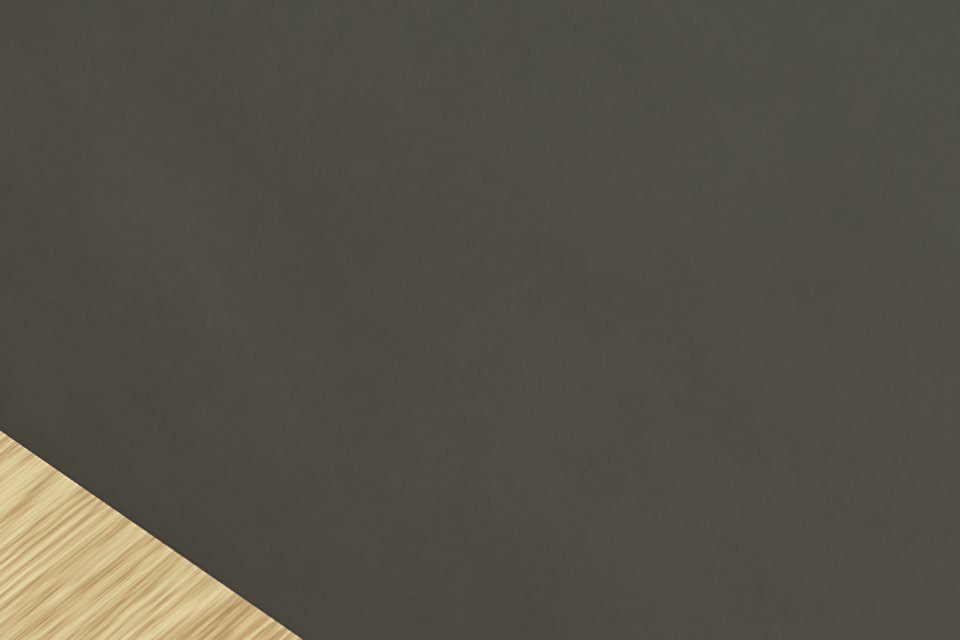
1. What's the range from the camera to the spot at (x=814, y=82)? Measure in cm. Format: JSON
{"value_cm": 28.2}
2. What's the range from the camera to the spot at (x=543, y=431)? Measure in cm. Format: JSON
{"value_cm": 35.9}
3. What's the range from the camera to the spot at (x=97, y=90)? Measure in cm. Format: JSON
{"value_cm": 39.6}
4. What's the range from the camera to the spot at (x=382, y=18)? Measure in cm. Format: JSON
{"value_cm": 33.3}
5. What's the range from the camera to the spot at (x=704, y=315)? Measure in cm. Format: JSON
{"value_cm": 31.9}
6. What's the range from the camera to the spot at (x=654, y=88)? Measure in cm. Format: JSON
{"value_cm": 30.2}
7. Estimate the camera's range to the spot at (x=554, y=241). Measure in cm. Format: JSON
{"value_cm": 33.3}
